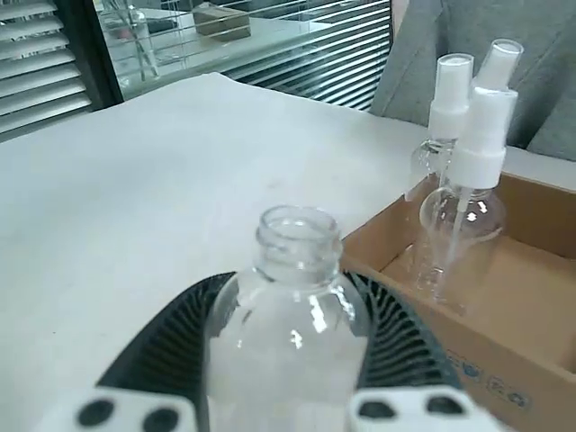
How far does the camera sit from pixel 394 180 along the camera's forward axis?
409 millimetres

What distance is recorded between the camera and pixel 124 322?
281 millimetres

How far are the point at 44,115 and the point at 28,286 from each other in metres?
0.45

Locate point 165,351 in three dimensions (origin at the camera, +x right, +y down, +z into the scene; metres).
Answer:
(-0.029, 0.030, 0.089)

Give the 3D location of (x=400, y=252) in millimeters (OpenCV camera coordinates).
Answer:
(78, 27, 304)

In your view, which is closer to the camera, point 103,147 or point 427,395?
point 427,395

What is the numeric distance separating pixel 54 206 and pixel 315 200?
10.39 inches

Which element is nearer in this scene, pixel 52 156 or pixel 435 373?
pixel 435 373

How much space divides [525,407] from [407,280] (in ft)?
0.37

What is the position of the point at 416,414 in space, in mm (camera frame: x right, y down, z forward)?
(21, 35, 72)

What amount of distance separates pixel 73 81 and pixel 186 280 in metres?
0.53

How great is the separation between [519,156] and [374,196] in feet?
0.56

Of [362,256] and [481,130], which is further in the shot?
[362,256]

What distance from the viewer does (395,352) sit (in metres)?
0.09

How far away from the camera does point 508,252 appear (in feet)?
1.00

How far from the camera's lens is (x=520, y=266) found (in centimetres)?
29.1

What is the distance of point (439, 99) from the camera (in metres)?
0.22

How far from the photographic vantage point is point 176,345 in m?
0.09

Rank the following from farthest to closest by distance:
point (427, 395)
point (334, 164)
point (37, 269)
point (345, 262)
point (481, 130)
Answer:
1. point (334, 164)
2. point (37, 269)
3. point (345, 262)
4. point (481, 130)
5. point (427, 395)

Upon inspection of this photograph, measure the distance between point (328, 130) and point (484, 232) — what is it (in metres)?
0.36

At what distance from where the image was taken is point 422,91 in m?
0.50

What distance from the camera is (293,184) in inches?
16.38

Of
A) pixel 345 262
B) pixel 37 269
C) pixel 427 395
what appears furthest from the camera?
pixel 37 269
